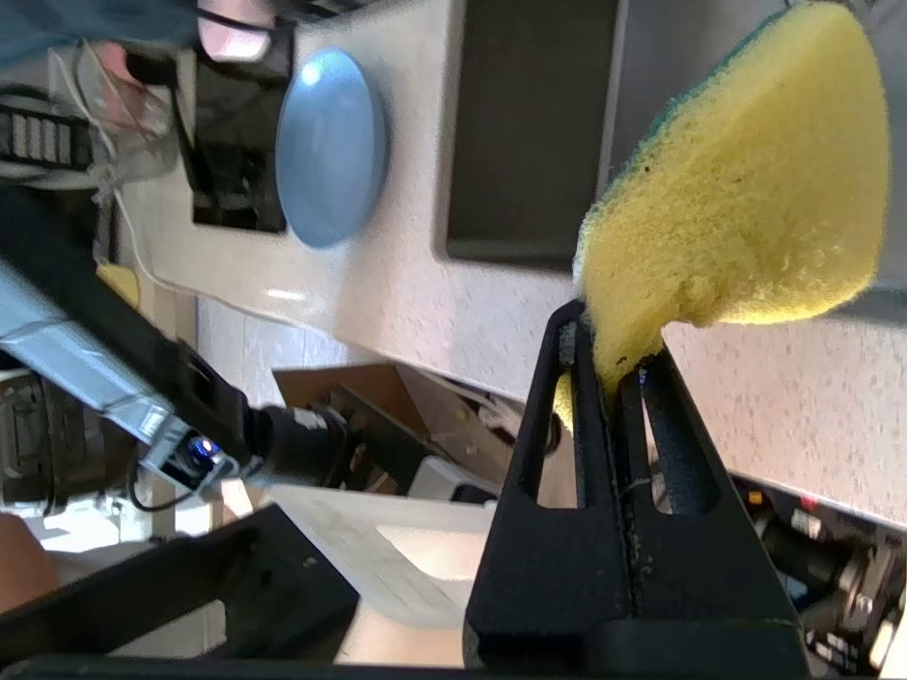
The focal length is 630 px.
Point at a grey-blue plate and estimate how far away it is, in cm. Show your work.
Location: (331, 146)
Edge pixels: (319, 249), (344, 50)
Apparent size = √((344 − 319)² + (249 − 50)²) = 201 px
Physical size ≈ 19.7 cm
Distance = focal length × physical size / apparent size = 630 × 19.7 / 201 = 61.7 cm
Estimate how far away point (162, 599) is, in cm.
28.9
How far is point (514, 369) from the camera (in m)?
0.493
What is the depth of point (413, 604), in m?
0.285
